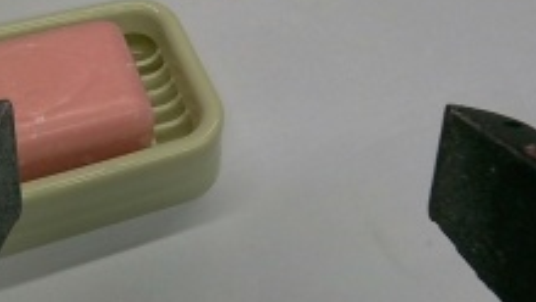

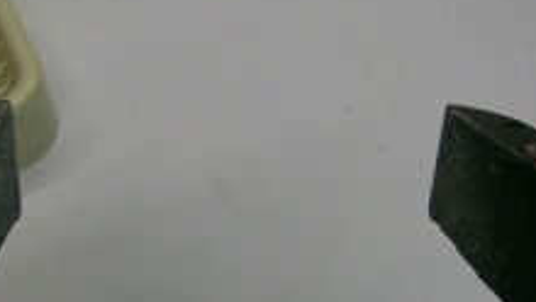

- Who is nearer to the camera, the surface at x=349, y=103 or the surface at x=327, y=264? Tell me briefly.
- The surface at x=327, y=264.
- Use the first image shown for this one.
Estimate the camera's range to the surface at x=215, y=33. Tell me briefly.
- Somewhere near 10in.
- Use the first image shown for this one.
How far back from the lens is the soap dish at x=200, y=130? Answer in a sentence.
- It's roughly 7in from the lens.
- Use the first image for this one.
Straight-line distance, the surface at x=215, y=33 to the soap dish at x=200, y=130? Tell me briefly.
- Roughly 3in in a straight line.
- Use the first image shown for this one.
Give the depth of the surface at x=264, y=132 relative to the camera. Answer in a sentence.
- It's about 9in away.
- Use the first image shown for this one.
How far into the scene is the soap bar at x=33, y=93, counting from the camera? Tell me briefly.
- About 7in.
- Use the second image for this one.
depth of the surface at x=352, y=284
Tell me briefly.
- About 8in.
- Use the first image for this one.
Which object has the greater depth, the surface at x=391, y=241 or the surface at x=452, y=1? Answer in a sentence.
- It would be the surface at x=452, y=1.
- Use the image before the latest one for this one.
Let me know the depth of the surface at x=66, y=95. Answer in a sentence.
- I'd estimate 7in.
